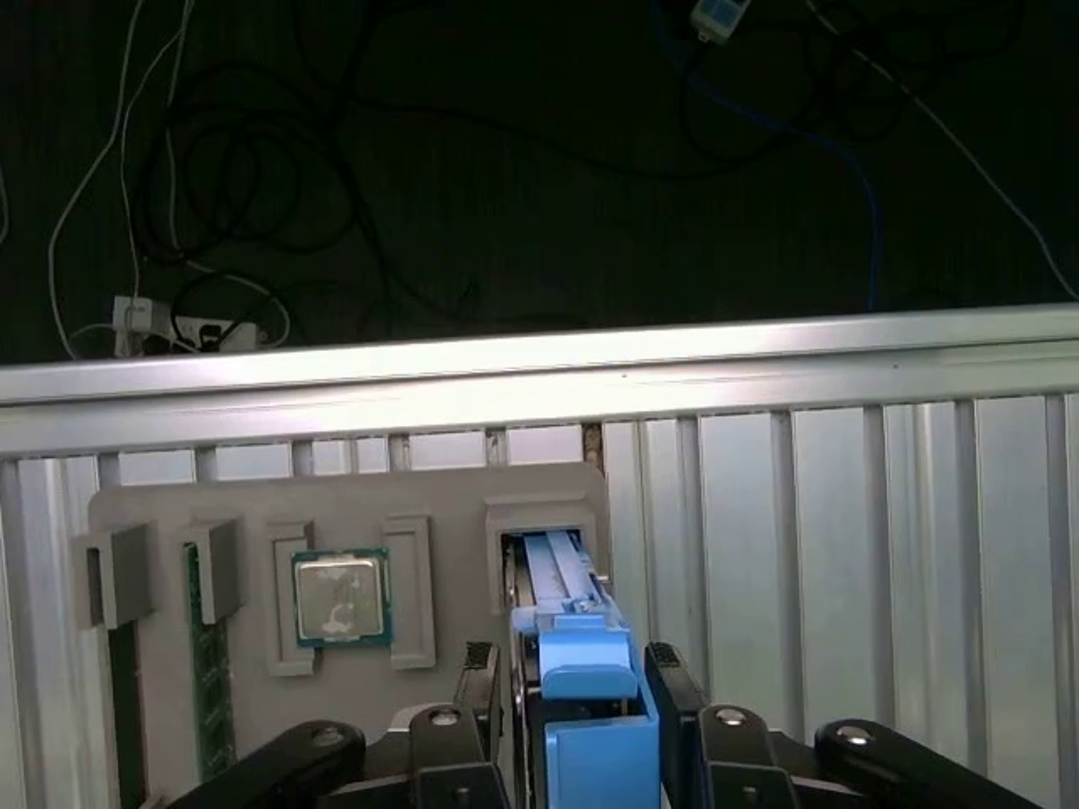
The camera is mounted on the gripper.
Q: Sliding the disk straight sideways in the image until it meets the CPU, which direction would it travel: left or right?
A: left
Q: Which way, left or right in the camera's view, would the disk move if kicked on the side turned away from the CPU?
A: left
